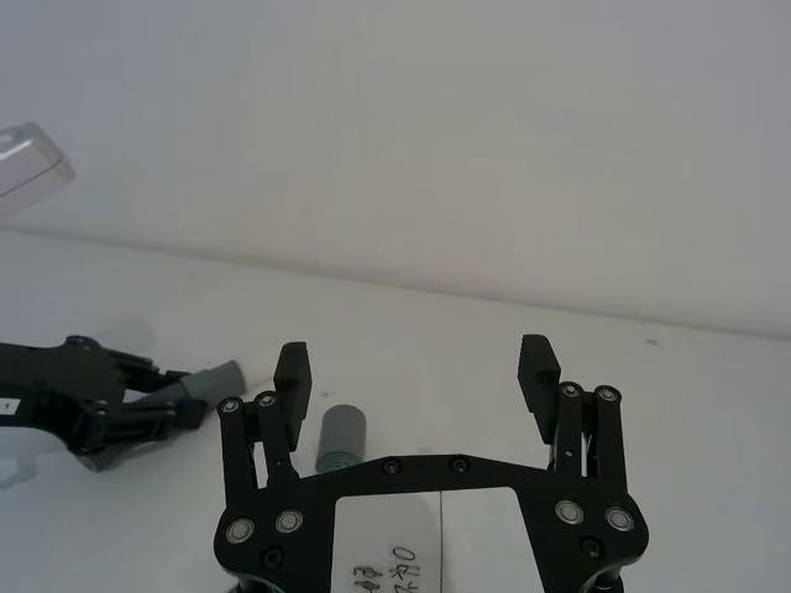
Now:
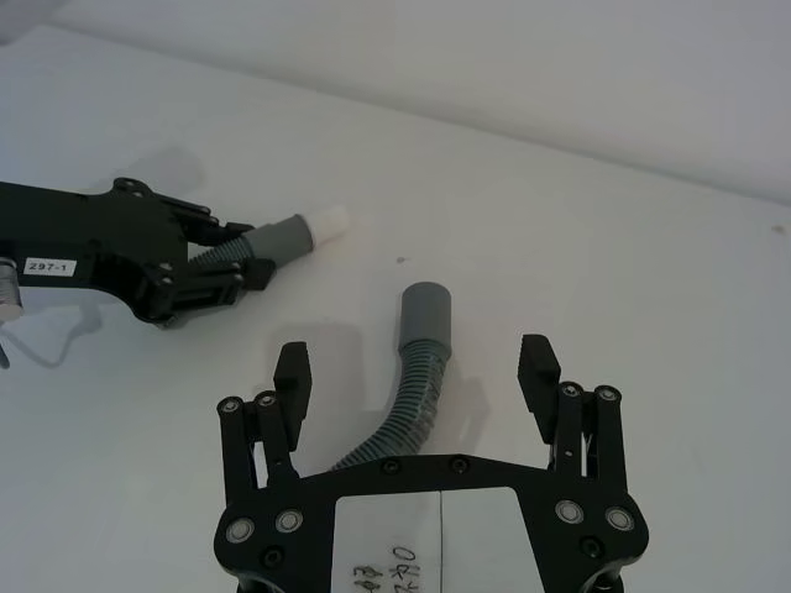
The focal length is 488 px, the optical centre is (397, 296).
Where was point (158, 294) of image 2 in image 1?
[92, 426]
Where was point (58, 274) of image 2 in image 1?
[2, 413]
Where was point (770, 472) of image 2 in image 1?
[671, 547]
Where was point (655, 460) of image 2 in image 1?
hidden
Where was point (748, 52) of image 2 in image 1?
[582, 211]
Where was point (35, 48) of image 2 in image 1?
[14, 251]
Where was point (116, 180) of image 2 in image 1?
[68, 338]
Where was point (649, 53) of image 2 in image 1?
[513, 217]
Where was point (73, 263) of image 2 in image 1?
[17, 402]
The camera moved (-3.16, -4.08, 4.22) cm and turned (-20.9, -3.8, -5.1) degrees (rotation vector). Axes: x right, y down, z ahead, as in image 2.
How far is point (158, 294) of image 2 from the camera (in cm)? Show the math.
In image 1: (92, 426)
Lens distortion: small
Corrected for the turn = (92, 426) rotated by (20.9, 3.8, 5.1) degrees = (139, 219)
Shift in y = 219 - 294 = -75 px
Pixels from centre = 219 - 296 = -77 px
Depth = (focal length × move down - pixels from centre × move ahead) / shift = (488 × (-4.08) - (-77) × 4.22) / (-75) = (-1991.04 - (-324.94)) / (-75) = -1666.1 / (-75) = 22.2 cm
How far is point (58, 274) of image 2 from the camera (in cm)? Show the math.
In image 1: (2, 413)
Lens distortion: small
Corrected for the turn = (2, 413) rotated by (20.9, 3.8, 5.1) degrees = (55, 199)
Shift in y = 199 - 274 = -75 px
Pixels from centre = 199 - 296 = -97 px
Depth = (focal length × move down - pixels from centre × move ahead) / shift = (488 × (-4.08) - (-97) × 4.22) / (-75) = (-1991.04 - (-409.34)) / (-75) = -1581.7 / (-75) = 21.1 cm
